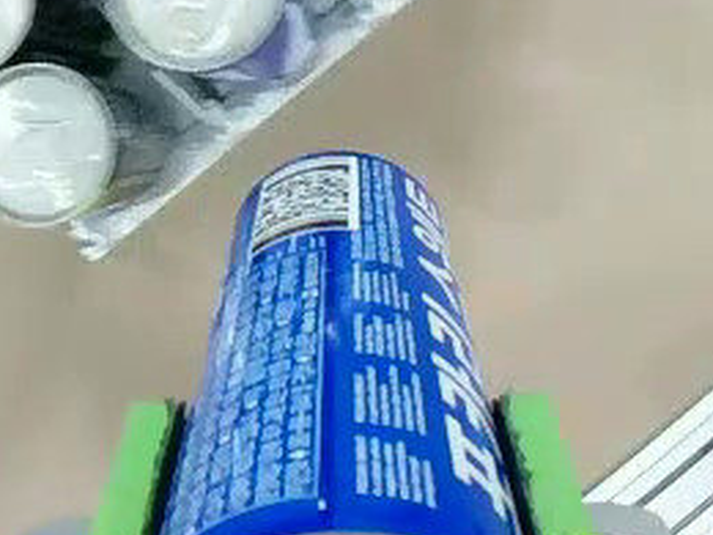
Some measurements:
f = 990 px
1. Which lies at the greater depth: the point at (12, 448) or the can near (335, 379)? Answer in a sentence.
The point at (12, 448) is more distant.
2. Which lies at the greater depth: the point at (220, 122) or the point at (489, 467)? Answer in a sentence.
The point at (220, 122) is more distant.
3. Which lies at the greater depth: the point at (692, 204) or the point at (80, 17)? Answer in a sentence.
The point at (692, 204) is more distant.
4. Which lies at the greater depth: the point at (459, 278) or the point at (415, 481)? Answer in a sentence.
The point at (459, 278) is more distant.
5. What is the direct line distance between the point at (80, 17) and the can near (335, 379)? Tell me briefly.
About 25.7 cm.
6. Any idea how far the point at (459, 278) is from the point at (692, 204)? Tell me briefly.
~10.7 cm
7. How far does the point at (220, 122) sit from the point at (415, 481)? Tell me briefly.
roughly 31.9 cm
